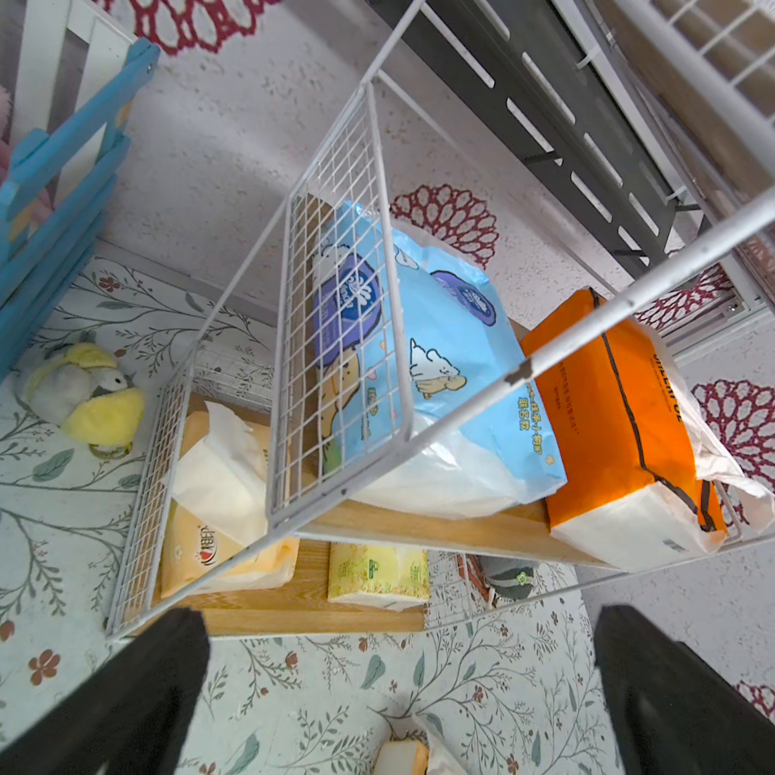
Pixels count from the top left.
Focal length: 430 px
Prompt: Seen from the reverse side of a transparent slide of this photo, which side of the light blue pack is the plush doll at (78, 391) on: left or right?
Response: Right.

Prompt: Cutting the photo along a vertical line between the plush doll and the light blue pack, which half, left or right, would the plush doll end up in?
Response: Left.

